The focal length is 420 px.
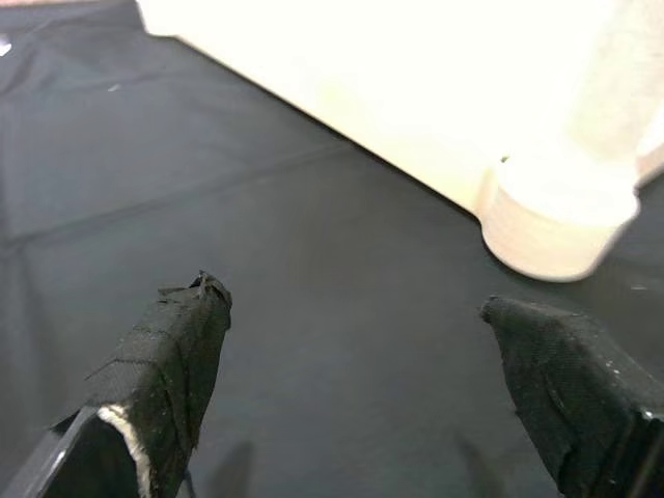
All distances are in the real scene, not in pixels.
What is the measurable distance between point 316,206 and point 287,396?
139mm

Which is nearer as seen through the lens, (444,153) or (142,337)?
(142,337)

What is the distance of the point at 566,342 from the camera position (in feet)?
0.24

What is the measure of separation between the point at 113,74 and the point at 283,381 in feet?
1.30

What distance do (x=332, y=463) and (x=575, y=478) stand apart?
4.90 inches

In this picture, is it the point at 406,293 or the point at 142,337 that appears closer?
the point at 142,337

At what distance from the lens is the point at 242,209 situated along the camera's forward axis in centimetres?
29.2

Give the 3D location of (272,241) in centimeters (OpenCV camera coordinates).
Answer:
(-4.1, -0.2, 27.1)

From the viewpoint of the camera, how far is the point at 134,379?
6.2cm

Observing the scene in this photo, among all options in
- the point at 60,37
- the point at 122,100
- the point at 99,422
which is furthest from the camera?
the point at 60,37

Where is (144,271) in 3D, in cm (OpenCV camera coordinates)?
(-11.3, 1.6, 24.9)

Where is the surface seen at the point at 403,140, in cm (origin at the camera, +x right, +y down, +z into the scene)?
(4.7, -7.4, 30.0)

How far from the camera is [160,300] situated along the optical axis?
0.286ft

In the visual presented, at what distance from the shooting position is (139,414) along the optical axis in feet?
0.20

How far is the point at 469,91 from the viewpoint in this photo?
24.3cm

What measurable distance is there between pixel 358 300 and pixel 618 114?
153 millimetres

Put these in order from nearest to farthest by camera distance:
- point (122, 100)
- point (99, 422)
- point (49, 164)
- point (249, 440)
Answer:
1. point (99, 422)
2. point (249, 440)
3. point (49, 164)
4. point (122, 100)

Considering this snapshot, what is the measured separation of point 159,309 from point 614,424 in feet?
0.26

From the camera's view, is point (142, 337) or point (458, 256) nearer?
point (142, 337)

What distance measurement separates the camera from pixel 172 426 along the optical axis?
0.229 ft

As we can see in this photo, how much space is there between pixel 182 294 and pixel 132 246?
0.20m

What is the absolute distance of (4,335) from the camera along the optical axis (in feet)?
0.70

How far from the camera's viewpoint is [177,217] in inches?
11.19
